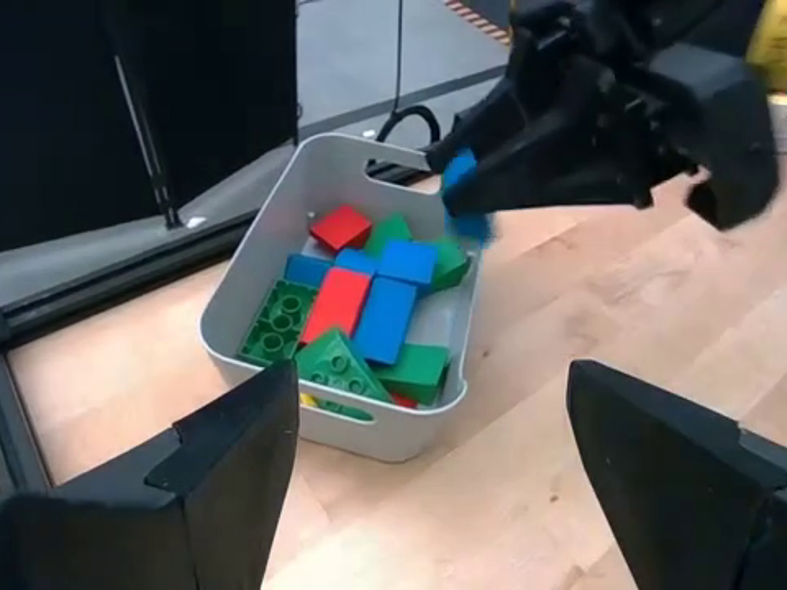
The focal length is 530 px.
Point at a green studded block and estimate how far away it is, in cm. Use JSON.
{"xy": [271, 341], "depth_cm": 33.6}
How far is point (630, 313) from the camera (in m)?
0.403
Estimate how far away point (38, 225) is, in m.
1.437
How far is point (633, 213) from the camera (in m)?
0.477
